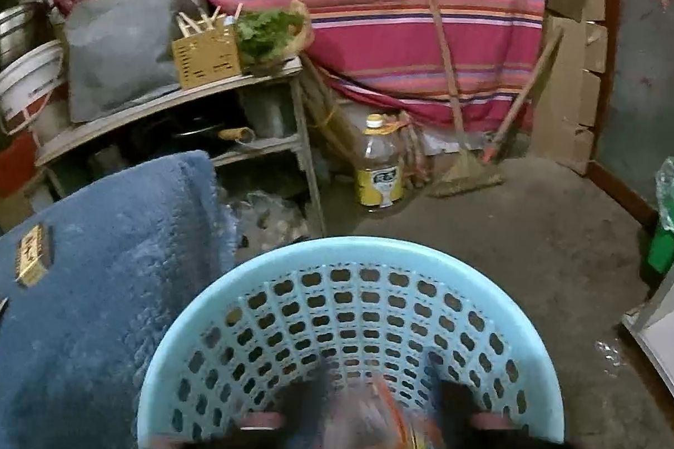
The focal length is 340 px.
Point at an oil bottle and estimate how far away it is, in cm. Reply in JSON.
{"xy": [378, 189], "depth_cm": 105.4}
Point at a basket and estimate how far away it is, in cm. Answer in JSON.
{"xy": [388, 307], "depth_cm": 28.6}
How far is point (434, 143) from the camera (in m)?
1.29
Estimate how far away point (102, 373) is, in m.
0.17
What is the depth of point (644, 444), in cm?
51.4
